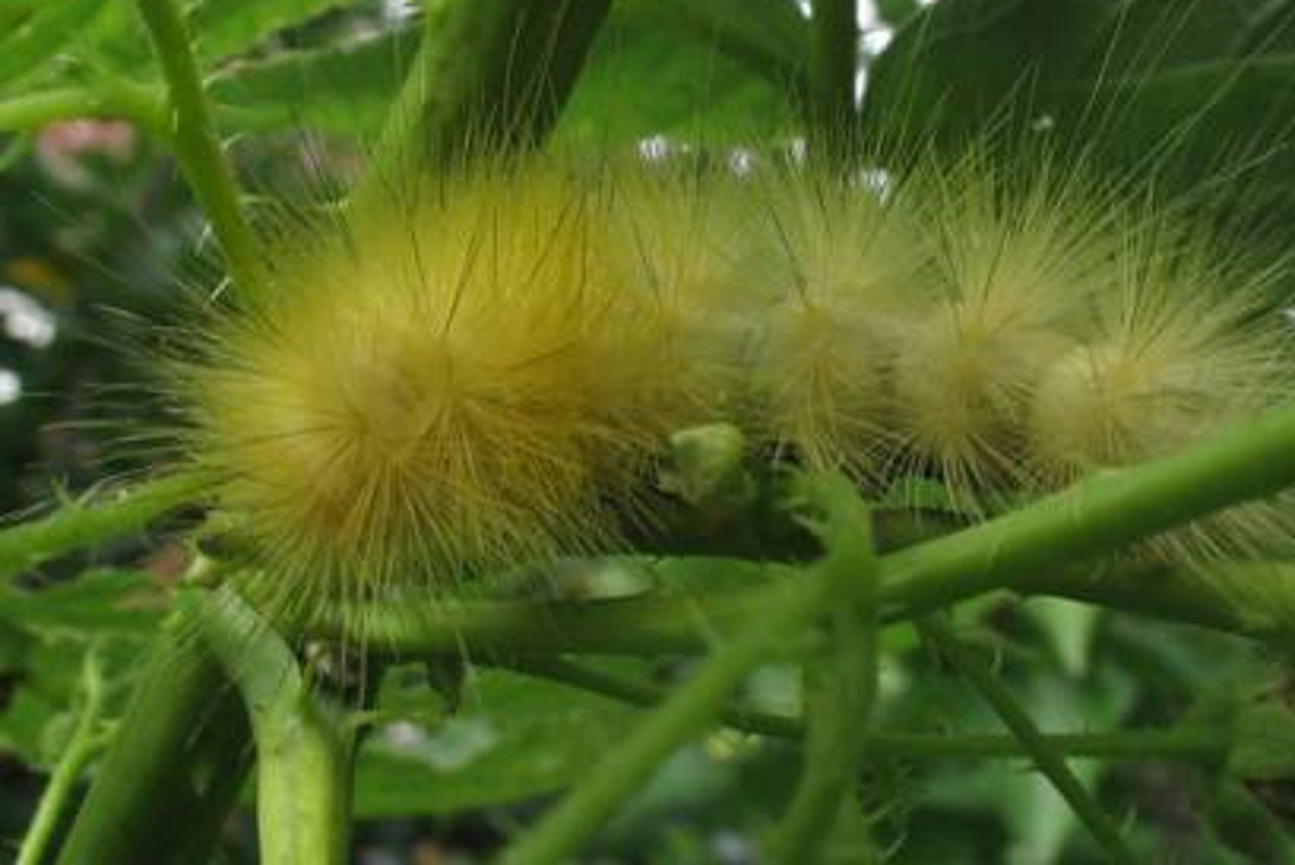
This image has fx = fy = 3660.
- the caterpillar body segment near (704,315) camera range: 15.5 cm.
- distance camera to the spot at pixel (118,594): 17.8 cm.
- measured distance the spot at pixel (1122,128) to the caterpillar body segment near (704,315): 2.0 cm.
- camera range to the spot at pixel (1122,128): 15.7 cm.
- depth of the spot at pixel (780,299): 15.8 cm.
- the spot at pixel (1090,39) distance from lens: 15.6 cm.
